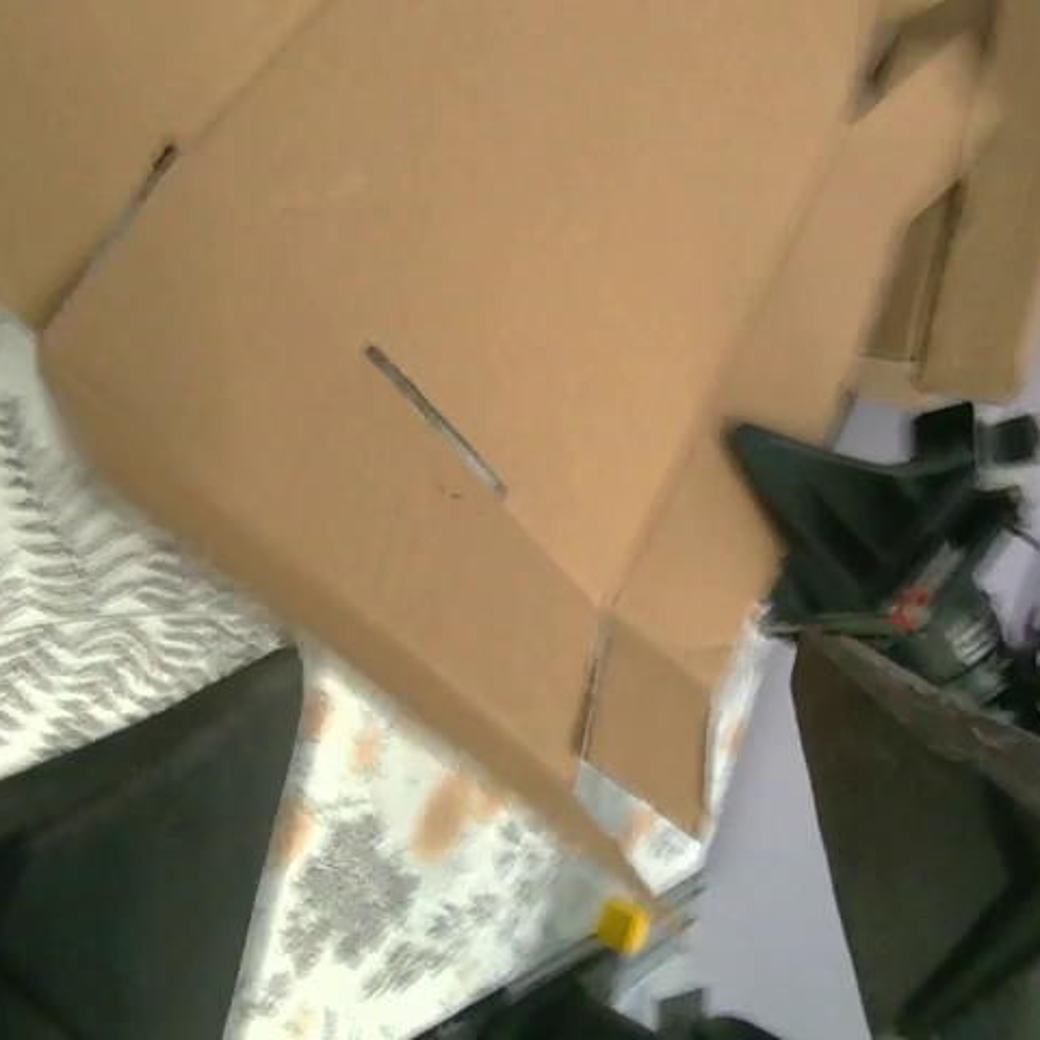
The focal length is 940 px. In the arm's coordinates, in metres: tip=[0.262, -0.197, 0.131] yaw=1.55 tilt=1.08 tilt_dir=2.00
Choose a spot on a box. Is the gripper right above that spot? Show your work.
Box: at (419, 250)
Where the gripper would land: (76, 482)
Offset right in the picture ≈ 0.087 m
Offset up in the picture ≈ 0.039 m
Picture right, in the arm's axes = (cos(yaw), sin(yaw)) = (cos(1.55), sin(1.55)) = (0.021, 1.000)
Picture up, in the arm's axes = (-sin(yaw), cos(yaw)) = (-1.000, 0.021)
Move = offset right × picture right + offset up × picture up = 0.087 × (0.021, 1.000) + 0.039 × (-1.000, 0.021) = (-0.037, 0.088) m
New position = tip + move = (0.262, -0.197) + (-0.037, 0.088) = (0.225, -0.109) m
Distance to move = √((-0.037)² + 0.088²) = 0.095 m
Lined up (within 0.02 m)? 0.095 ≥ 0.02, so no
